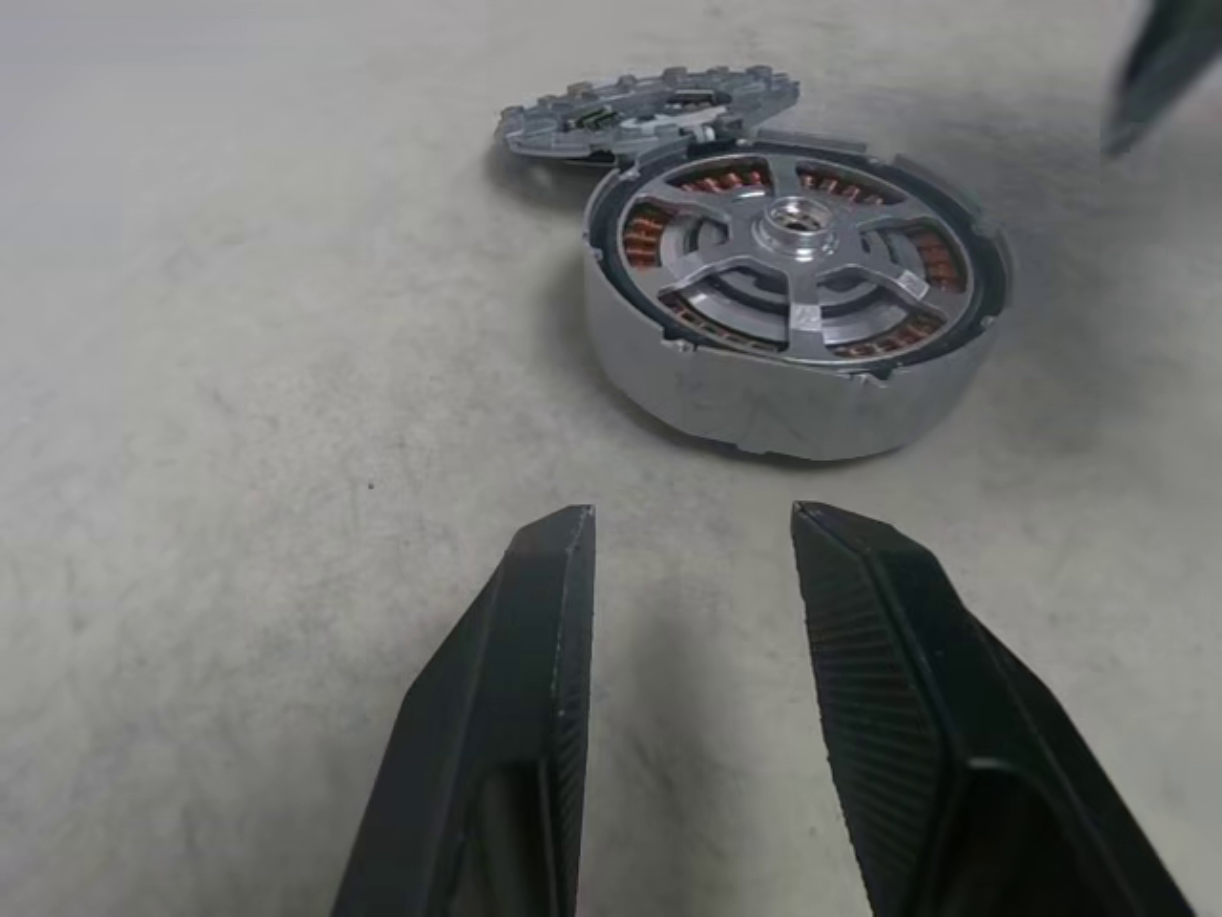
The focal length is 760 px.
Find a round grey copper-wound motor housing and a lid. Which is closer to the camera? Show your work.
Round grey copper-wound motor housing: pixel (795, 295), depth ≈ 15.0 cm
Lid: pixel (631, 115), depth ≈ 20.8 cm
Comparison: 15.0 < 20.8
Answer: round grey copper-wound motor housing
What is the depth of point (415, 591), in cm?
13.1
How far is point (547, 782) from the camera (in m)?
0.062
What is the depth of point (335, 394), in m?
0.162
